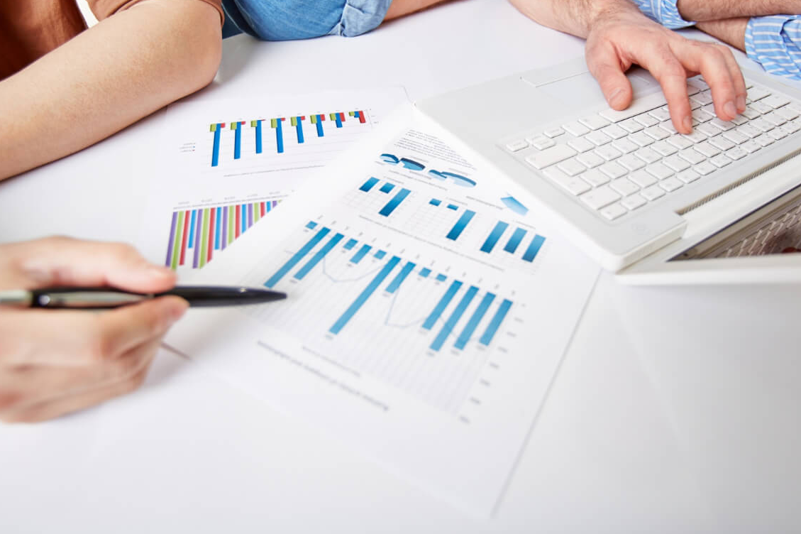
The actual distance between the white laptop at (656, 162) and the laptop keyboard at (655, 148) is close to 0.7in.
The document with graphs at (403, 314) has a width of 7.3in.
